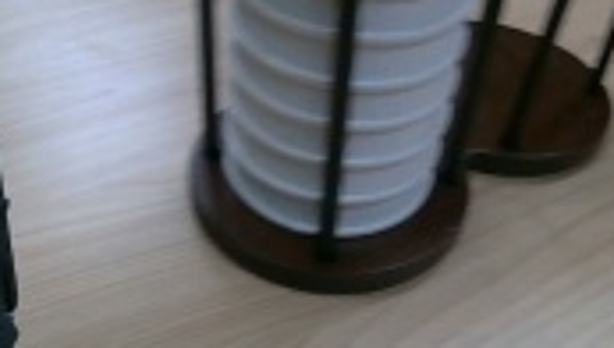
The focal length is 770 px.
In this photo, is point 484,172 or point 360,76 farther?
point 484,172

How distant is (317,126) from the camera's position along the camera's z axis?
0.776 ft

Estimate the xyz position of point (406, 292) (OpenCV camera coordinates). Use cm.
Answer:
(3.4, 4.1, 26.8)

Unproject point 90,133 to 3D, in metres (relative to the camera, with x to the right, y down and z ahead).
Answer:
(-0.089, -0.017, 0.319)

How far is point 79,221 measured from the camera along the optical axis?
281 millimetres

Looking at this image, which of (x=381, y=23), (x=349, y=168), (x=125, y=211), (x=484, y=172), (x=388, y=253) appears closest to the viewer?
(x=381, y=23)

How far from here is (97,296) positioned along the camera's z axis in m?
0.256

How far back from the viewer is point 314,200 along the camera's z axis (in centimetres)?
25.6

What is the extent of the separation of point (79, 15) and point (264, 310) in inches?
8.06

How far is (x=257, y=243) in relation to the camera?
0.265 meters

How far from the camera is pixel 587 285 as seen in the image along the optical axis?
0.277m

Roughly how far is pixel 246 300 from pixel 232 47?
84 mm

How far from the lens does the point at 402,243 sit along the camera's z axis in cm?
27.1

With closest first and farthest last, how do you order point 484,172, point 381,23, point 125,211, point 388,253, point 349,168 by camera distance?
point 381,23 < point 349,168 < point 388,253 < point 125,211 < point 484,172

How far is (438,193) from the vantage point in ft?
0.950

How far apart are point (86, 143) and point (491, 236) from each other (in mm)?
164

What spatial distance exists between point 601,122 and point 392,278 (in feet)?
0.442

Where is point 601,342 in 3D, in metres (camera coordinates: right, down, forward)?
(0.099, 0.056, 0.258)

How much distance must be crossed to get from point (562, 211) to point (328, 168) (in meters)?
0.120

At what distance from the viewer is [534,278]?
27.8cm

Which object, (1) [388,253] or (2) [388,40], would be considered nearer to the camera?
(2) [388,40]

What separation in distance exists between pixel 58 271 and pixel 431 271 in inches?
5.08

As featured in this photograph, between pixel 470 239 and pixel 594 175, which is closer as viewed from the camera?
pixel 470 239
